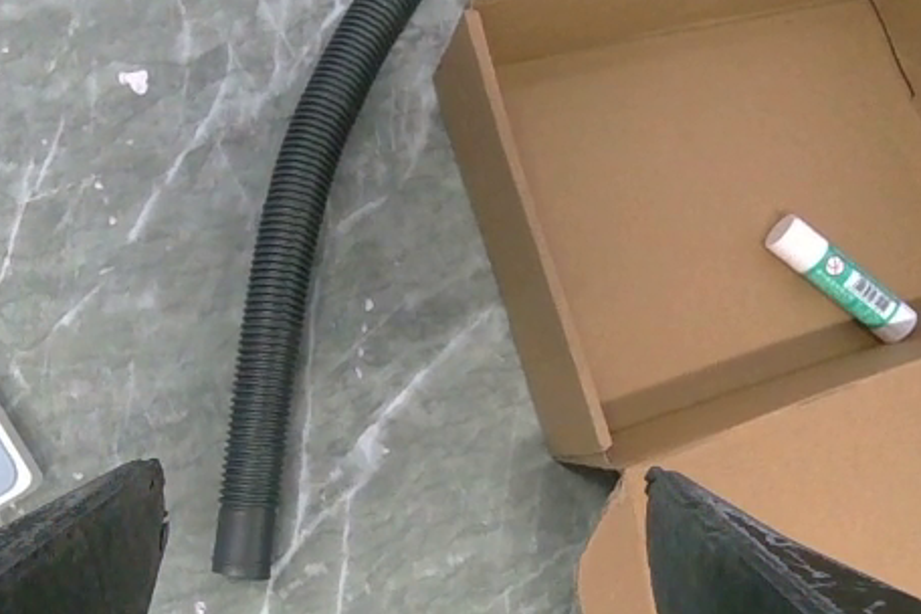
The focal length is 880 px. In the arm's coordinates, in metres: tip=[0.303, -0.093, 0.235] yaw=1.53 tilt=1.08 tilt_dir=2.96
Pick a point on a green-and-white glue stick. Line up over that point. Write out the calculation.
Green-and-white glue stick: pixel (800, 245)
Where the gripper would land: (292, 511)
Error right in the image ~ 0.229 m
Error up in the image ~ 0.125 m
Image right, in the arm's axes = (cos(yaw), sin(yaw)) = (cos(1.53), sin(1.53)) = (0.041, 0.999)
Image up, in the arm's axes = (-sin(yaw), cos(yaw)) = (-0.999, 0.041)
Move = error right * image right + error up * image up = 0.229 * (0.041, 0.999) + 0.125 * (-0.999, 0.041) = (-0.115, 0.234) m
Target = tip + move = (0.303, -0.093) + (-0.115, 0.234) = (0.188, 0.141) m
Distance to move = sqrt((-0.115)**2 + 0.234**2) = 0.261 m
Lined up before moving (within 0.02 m)? 0.261 >= 0.02, so no
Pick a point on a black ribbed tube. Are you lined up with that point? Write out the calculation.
Black ribbed tube: pixel (281, 314)
Where the gripper would land: (292, 511)
Error right in the image ~ -0.008 m
Error up in the image ~ 0.077 m
Image right, in the arm's axes = (cos(yaw), sin(yaw)) = (cos(1.53), sin(1.53)) = (0.041, 0.999)
Image up, in the arm's axes = (-sin(yaw), cos(yaw)) = (-0.999, 0.041)
Move = error right * image right + error up * image up = -0.008 * (0.041, 0.999) + 0.077 * (-0.999, 0.041) = (-0.077, -0.005) m
Target = tip + move = (0.303, -0.093) + (-0.077, -0.005) = (0.226, -0.098) m
Distance to move = sqrt((-0.077)**2 + (-0.005)**2) = 0.077 m
Lined up (within 0.02 m)? 0.077 >= 0.02, so no
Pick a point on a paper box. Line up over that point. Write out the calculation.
Paper box: pixel (699, 93)
Where the gripper would land: (292, 511)
Error right in the image ~ 0.189 m
Error up in the image ~ 0.204 m
Image right, in the arm's axes = (cos(yaw), sin(yaw)) = (cos(1.53), sin(1.53)) = (0.041, 0.999)
Image up, in the arm's axes = (-sin(yaw), cos(yaw)) = (-0.999, 0.041)
Move = error right * image right + error up * image up = 0.189 * (0.041, 0.999) + 0.204 * (-0.999, 0.041) = (-0.196, 0.197) m
Target = tip + move = (0.303, -0.093) + (-0.196, 0.197) = (0.107, 0.104) m
Distance to move = sqrt((-0.196)**2 + 0.197**2) = 0.278 m
Lined up before moving (within 0.02 m)? 0.278 >= 0.02, so no
